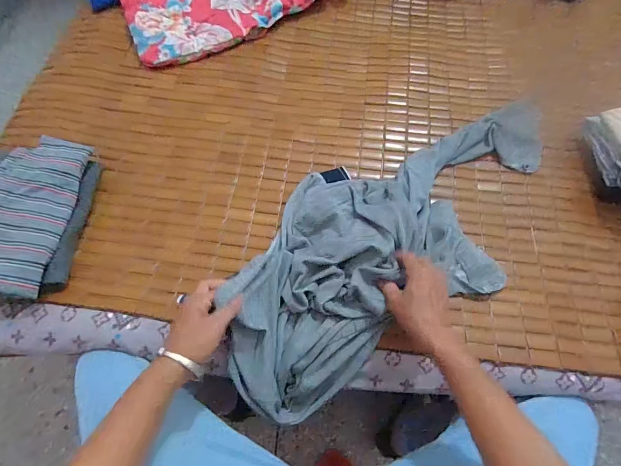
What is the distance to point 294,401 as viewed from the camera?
0.487 metres

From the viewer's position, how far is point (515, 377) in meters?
0.466

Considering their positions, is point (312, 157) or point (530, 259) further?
point (312, 157)

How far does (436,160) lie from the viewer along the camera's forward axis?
0.597m

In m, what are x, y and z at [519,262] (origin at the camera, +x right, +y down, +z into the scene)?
(0.323, 0.046, 0.544)

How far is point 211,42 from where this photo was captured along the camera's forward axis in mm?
744

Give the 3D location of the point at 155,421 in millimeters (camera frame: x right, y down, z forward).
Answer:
(-150, 183, 354)

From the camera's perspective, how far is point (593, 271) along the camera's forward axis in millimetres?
534

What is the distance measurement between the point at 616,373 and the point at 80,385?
0.703m

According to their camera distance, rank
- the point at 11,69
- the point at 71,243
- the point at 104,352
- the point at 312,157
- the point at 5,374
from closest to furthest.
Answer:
the point at 104,352
the point at 71,243
the point at 312,157
the point at 5,374
the point at 11,69

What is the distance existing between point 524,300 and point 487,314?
63 millimetres

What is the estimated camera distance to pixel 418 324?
0.403 m

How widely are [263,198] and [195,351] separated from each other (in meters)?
0.292

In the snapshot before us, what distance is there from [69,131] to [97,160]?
0.084 metres

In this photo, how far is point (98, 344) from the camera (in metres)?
0.482

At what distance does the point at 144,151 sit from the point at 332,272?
16.12 inches

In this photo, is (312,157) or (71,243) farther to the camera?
(312,157)

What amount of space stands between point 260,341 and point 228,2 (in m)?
0.704

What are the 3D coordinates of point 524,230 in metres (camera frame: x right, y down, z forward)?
(0.346, -0.005, 0.571)

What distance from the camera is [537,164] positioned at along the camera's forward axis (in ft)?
2.002

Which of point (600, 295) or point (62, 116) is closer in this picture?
point (600, 295)

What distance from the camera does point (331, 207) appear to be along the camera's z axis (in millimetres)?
541

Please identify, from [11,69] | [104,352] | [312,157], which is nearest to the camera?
[104,352]
